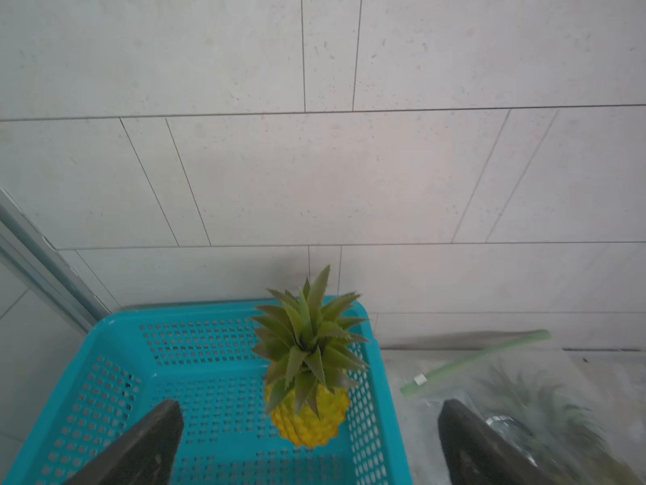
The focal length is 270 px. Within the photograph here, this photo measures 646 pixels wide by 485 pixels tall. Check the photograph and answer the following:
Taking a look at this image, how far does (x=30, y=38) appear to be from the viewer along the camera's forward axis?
194 mm

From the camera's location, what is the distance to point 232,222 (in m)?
0.30

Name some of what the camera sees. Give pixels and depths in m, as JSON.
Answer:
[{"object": "basket", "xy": [203, 336], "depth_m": 0.357}, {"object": "bare pineapple", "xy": [308, 420], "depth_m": 0.253}, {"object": "olive-green crown", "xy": [308, 340], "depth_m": 0.232}]

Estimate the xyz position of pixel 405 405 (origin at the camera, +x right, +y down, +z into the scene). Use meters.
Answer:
(0.105, 0.197, 0.344)

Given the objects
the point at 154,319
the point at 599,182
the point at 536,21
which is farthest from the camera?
the point at 154,319

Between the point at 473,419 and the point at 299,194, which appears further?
the point at 299,194

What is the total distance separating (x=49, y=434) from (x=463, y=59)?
18.01 inches

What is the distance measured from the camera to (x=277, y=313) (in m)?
0.24

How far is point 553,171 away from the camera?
0.835ft

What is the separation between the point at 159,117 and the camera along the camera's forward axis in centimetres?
23.0

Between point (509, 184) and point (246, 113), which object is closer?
point (246, 113)

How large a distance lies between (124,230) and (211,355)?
0.621 ft

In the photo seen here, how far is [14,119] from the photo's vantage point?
0.22 m

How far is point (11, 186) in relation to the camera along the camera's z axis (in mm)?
258

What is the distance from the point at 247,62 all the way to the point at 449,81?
15.2 centimetres

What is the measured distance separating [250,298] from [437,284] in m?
0.25

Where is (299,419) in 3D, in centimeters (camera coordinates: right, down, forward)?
(-2.3, 16.0, 25.4)

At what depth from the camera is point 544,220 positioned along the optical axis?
0.945 feet
